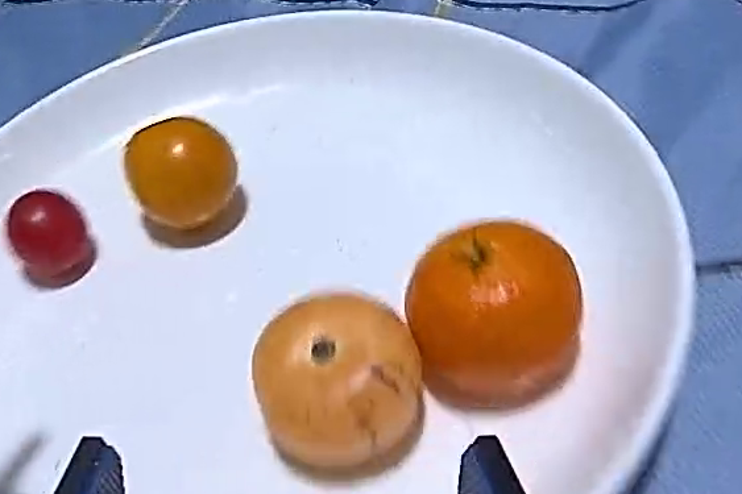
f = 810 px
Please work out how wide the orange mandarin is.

4.3cm.

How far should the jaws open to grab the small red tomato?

2.8cm.

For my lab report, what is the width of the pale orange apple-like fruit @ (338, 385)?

4.1cm.

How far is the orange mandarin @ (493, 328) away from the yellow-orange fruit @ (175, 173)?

11.8cm.

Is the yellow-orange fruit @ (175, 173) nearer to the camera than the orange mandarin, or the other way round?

The orange mandarin.

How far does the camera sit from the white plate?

25.8cm.

